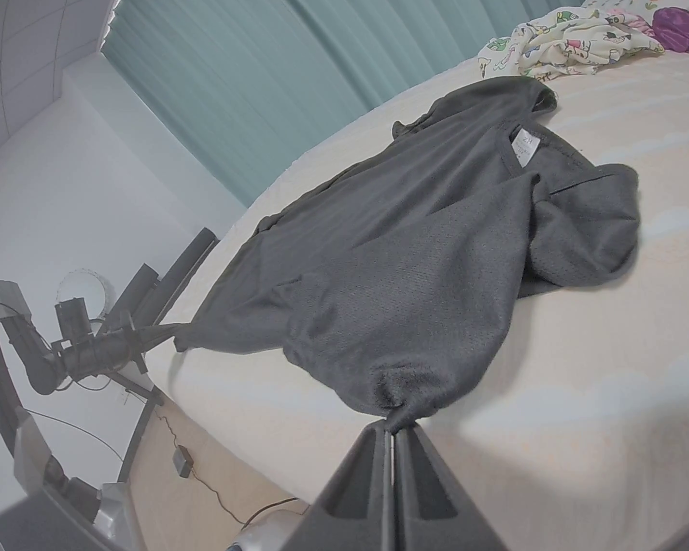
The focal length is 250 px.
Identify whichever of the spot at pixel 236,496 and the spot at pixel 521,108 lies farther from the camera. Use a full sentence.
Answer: From the camera's viewpoint, the farther of the spot at pixel 236,496 and the spot at pixel 521,108 is the spot at pixel 236,496.
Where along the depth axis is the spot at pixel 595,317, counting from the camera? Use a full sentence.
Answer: The estimated depth of the spot at pixel 595,317 from the camera is 67 millimetres.
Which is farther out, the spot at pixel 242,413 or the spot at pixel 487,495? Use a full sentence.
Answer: Between the spot at pixel 242,413 and the spot at pixel 487,495, the more distant from the lens is the spot at pixel 242,413.
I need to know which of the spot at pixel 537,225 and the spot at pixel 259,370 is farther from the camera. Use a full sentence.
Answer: Of the two, the spot at pixel 537,225 and the spot at pixel 259,370, the farther is the spot at pixel 259,370.
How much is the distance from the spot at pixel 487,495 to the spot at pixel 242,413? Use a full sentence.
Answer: The Euclidean distance from the spot at pixel 487,495 to the spot at pixel 242,413 measures 182 millimetres.
